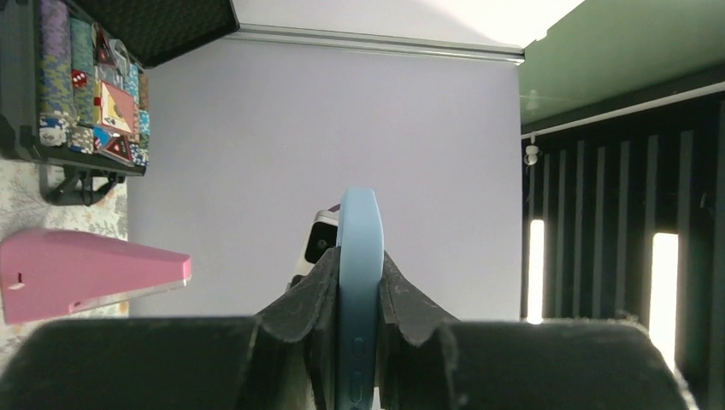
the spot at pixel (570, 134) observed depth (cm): 226.2
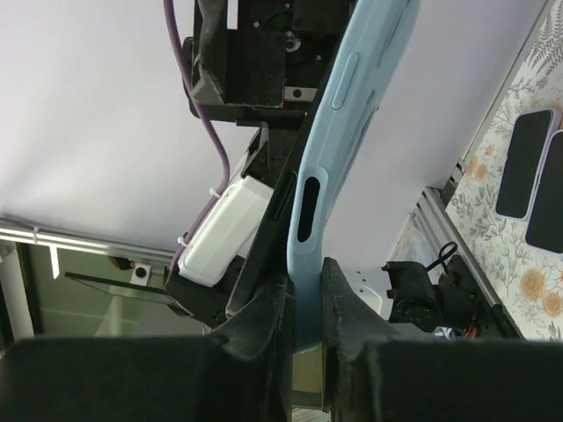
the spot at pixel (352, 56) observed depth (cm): 11.0
